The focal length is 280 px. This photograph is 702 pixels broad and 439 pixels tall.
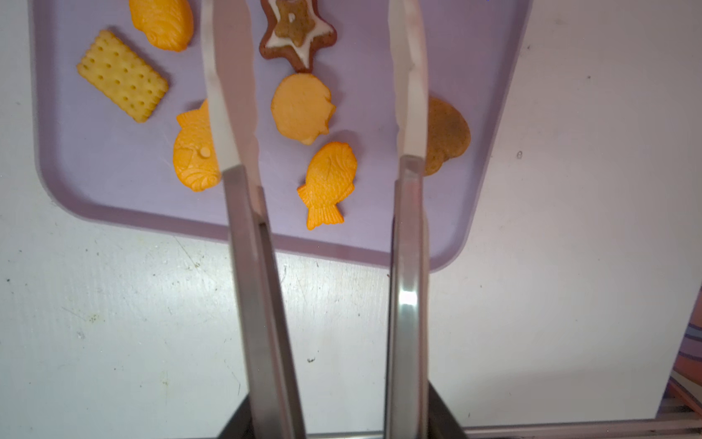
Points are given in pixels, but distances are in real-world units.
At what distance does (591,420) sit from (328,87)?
41.5 centimetres

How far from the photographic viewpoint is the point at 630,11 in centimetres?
22.1

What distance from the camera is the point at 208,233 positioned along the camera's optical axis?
0.211 meters

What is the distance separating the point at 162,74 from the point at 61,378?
0.815ft

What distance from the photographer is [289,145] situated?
0.212 m

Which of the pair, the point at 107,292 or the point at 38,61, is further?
the point at 107,292

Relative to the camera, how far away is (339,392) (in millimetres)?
263

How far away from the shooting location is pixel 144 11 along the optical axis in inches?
6.72

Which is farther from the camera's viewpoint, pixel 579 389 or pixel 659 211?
pixel 579 389

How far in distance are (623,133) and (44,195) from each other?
0.458 m

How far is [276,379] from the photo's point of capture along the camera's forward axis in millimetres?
63

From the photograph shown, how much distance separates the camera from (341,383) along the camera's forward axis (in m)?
0.261

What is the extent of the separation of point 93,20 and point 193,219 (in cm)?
13.5

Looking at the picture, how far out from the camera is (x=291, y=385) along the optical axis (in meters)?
0.066

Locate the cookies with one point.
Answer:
(302,107)

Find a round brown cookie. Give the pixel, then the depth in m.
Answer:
(446, 136), 0.212 m

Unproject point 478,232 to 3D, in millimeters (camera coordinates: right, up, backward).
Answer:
(110, -11, -245)

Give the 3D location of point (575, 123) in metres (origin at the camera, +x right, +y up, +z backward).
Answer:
(0.184, 0.074, -0.234)
